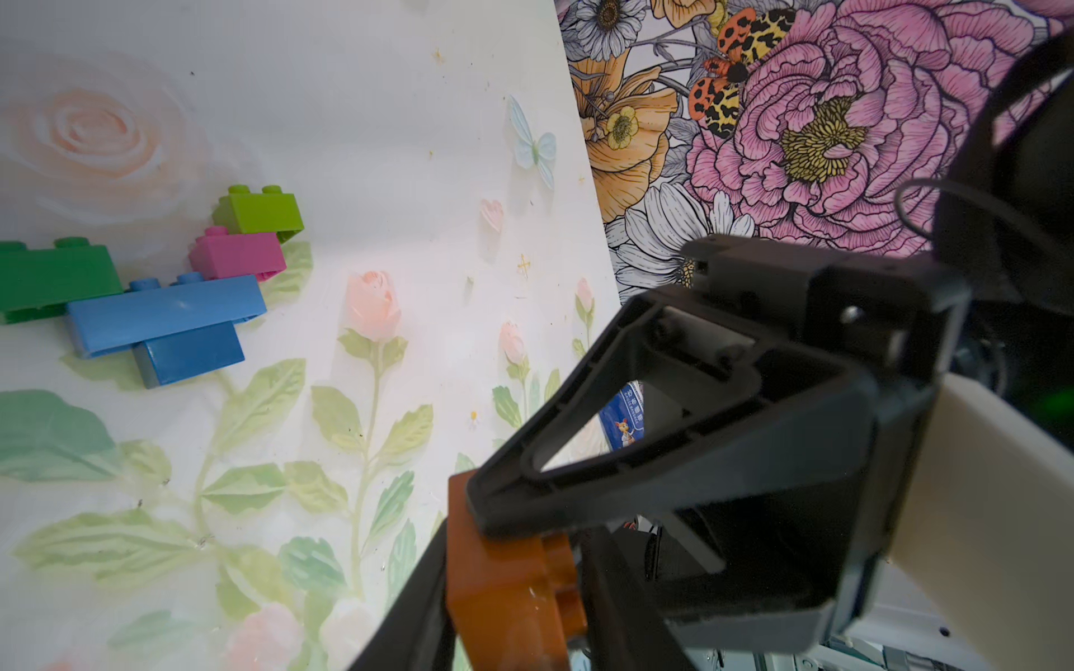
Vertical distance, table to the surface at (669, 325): 219 millimeters.
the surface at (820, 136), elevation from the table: 299 millimeters.
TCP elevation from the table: 190 millimeters.
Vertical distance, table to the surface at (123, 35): 0 millimeters.
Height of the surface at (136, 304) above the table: 31 millimeters.
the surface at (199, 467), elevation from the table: 0 millimeters.
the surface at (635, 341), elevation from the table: 210 millimeters.
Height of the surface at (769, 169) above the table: 236 millimeters.
